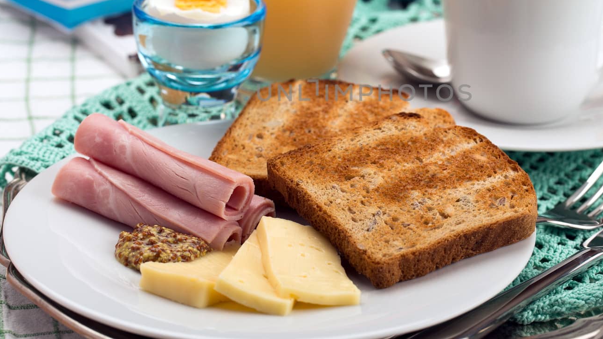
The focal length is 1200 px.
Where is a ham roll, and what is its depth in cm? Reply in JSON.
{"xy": [138, 202], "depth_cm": 42.6}
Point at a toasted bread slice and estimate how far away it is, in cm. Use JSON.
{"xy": [408, 195], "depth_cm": 43.3}
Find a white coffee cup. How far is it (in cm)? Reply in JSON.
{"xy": [532, 18], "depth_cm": 49.3}
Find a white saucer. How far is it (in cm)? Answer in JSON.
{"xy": [592, 126], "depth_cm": 50.7}
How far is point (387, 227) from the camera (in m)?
0.42
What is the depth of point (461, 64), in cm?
52.0
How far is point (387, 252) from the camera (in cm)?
40.6
